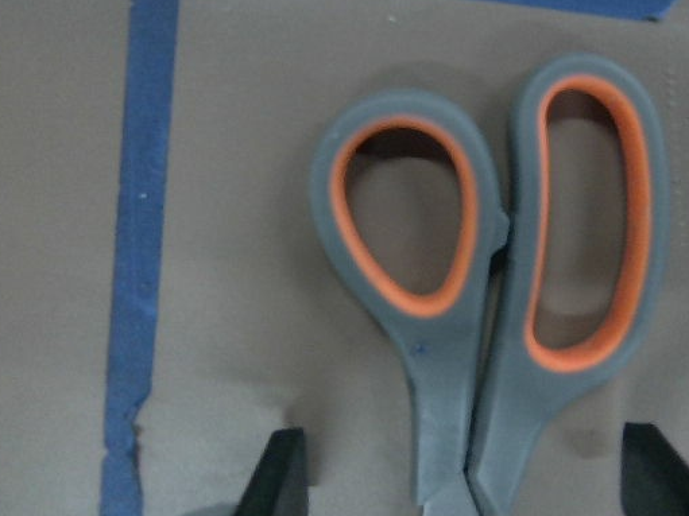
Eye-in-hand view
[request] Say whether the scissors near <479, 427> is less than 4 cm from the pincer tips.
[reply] yep
